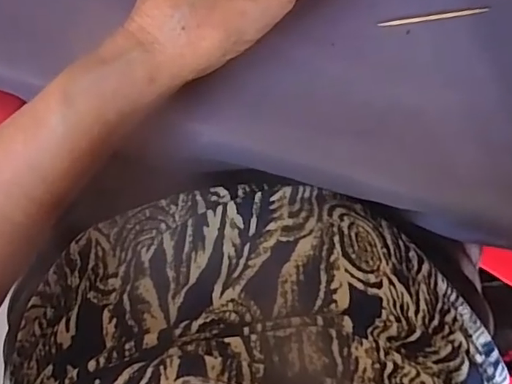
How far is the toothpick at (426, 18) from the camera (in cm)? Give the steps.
Edge pixels: (377, 25), (489, 9)
True size ≈ 6.0 cm
Apparent size = √((489 - 377)² + (25 - 9)²) = 113 px
Focal length ≈ 500 px
Depth = focal length · true size / apparent size = 500 · 6.0 / 113 = 26.5 cm
